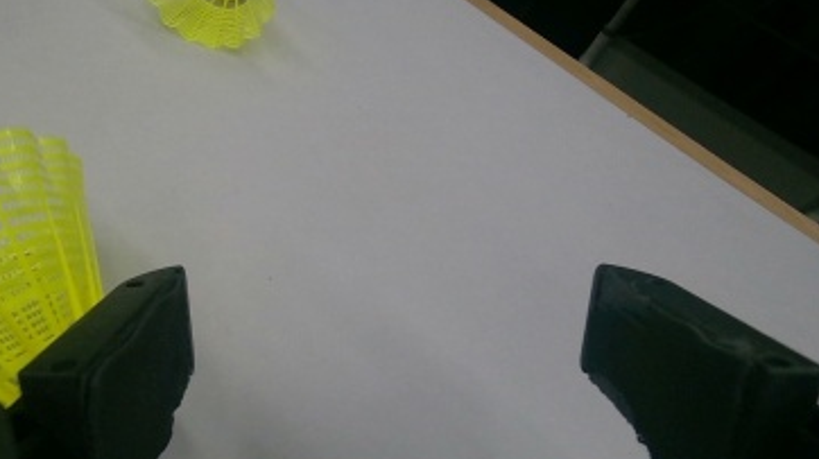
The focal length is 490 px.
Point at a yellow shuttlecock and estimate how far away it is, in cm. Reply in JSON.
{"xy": [218, 14], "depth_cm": 25.0}
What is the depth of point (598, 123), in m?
0.344
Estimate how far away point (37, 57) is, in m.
0.206
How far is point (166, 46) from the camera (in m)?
0.240
